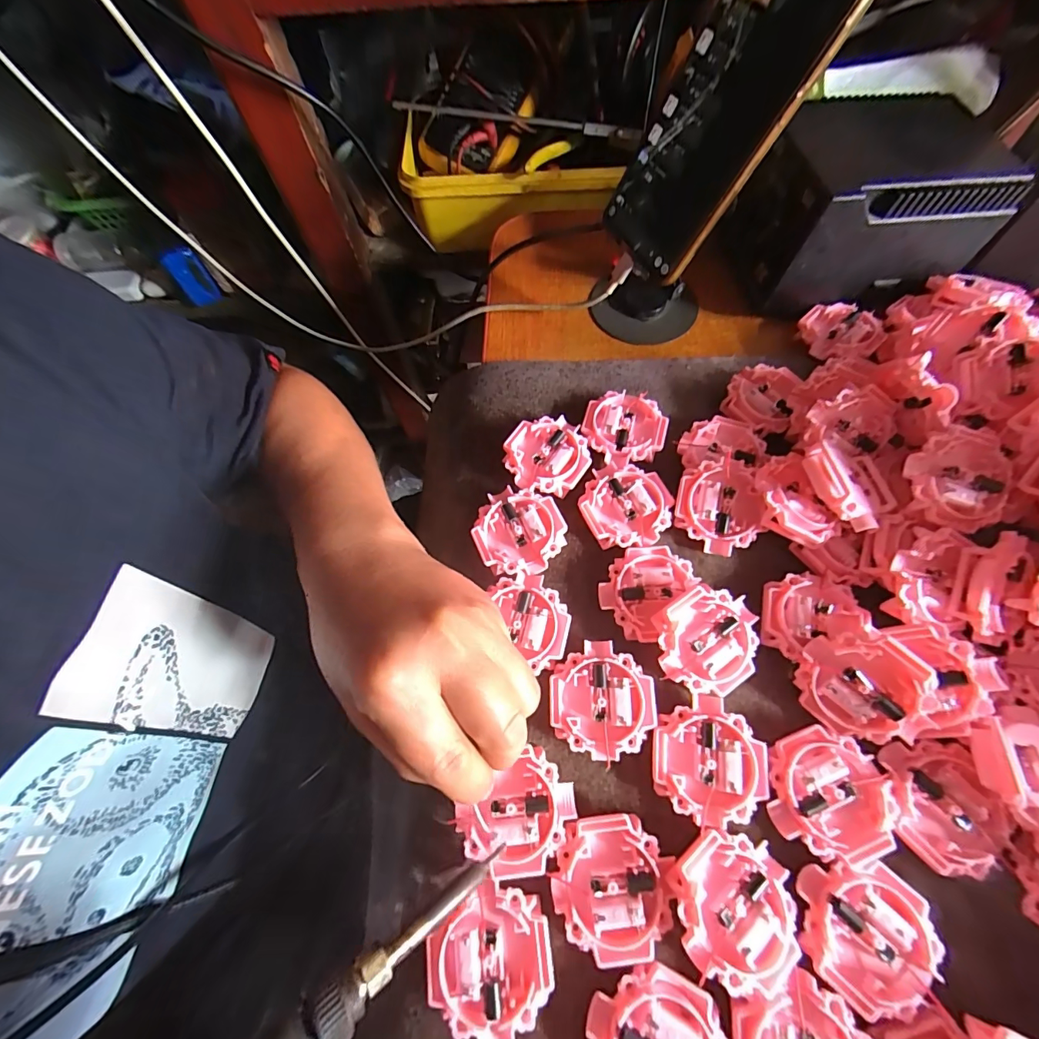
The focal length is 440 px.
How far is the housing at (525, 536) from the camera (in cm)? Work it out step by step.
Edge pixels: (471, 531), (566, 531)
Physical size ≈ 5.7 cm
Apparent size = 566 − 471 = 95 px
Distance = focal length × physical size / apparent size = 440 × 5.7 / 95 = 26.4 cm
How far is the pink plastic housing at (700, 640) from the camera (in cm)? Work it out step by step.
Edge pixels: (704, 584), (704, 694)
Physical size ≈ 5.6 cm
Apparent size = 694 − 584 = 110 px
Distance = focal length × physical size / apparent size = 440 × 5.6 / 110 = 22.4 cm
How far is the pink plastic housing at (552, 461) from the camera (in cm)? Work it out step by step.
Edge pixels: (503, 457), (591, 457)
Physical size ≈ 5.6 cm
Apparent size = 591 − 503 = 88 px
Distance = focal length × physical size / apparent size = 440 × 5.6 / 88 = 28.0 cm
